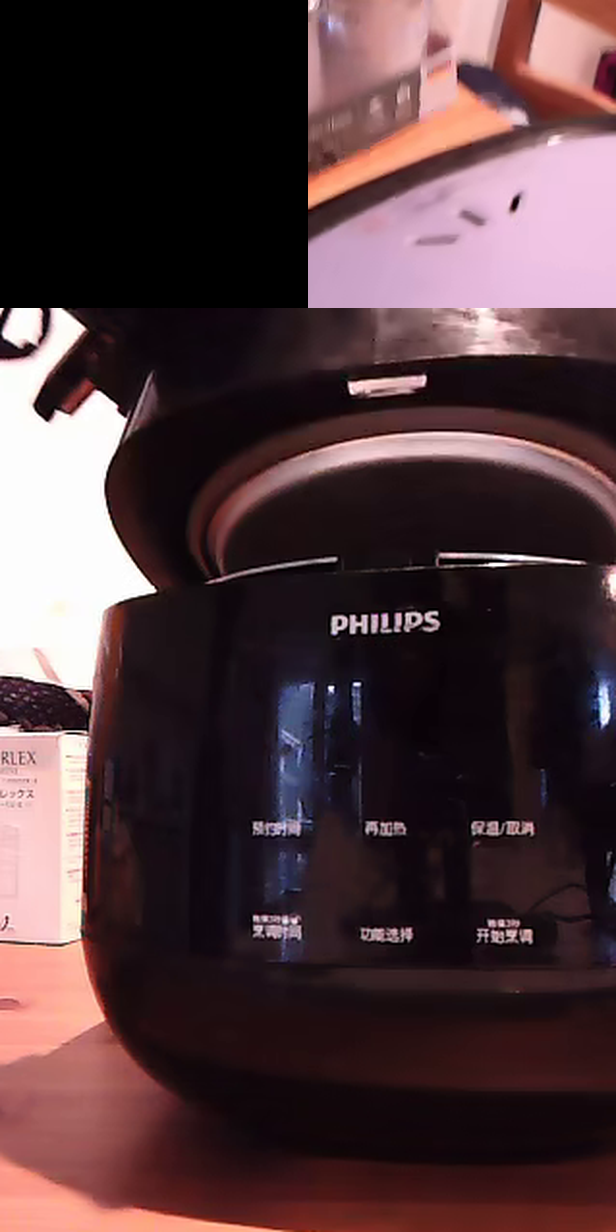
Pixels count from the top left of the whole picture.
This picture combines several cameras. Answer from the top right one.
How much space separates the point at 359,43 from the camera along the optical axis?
0.55m

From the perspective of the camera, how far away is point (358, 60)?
0.55m

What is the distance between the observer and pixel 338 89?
54.7 cm

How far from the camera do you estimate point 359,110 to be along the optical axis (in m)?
0.57

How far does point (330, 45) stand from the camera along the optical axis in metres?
0.53

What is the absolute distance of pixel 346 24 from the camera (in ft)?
1.75

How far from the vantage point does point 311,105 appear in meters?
0.53
